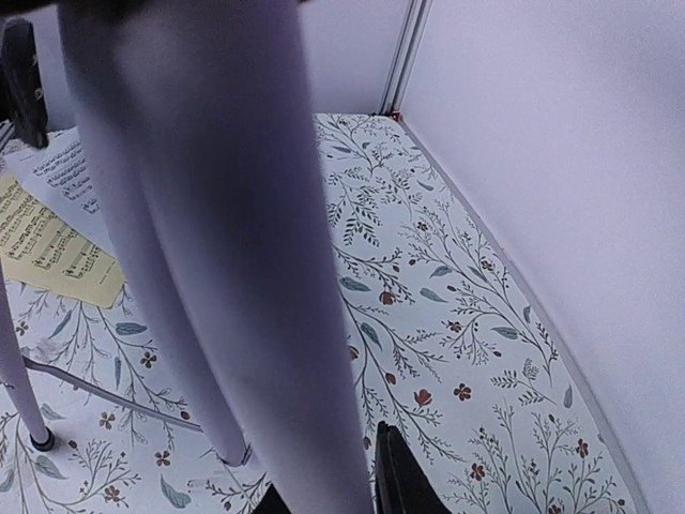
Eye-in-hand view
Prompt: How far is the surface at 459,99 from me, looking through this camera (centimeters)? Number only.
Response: 51.4

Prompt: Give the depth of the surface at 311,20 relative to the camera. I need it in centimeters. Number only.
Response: 53.7

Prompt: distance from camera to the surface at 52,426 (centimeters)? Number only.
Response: 19.9

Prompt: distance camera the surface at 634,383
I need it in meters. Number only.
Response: 0.278

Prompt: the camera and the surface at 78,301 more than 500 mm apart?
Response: No.

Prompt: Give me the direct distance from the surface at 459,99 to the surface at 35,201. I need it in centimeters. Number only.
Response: 61.9

